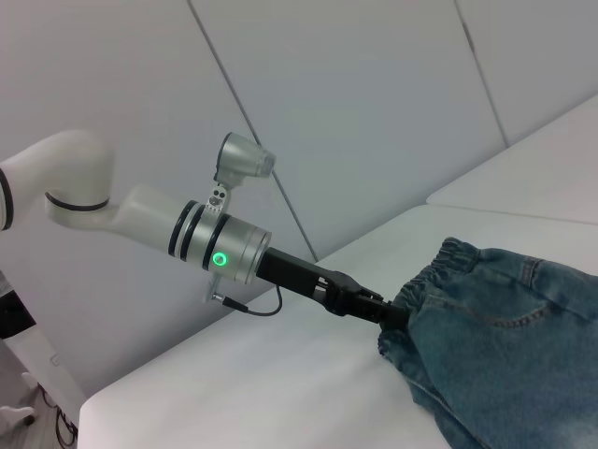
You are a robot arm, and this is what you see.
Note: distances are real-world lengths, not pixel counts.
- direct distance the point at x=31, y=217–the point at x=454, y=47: 0.624 m
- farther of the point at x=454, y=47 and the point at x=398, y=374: The point at x=454, y=47
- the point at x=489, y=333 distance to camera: 0.462 m
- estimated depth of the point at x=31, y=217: 0.725 m
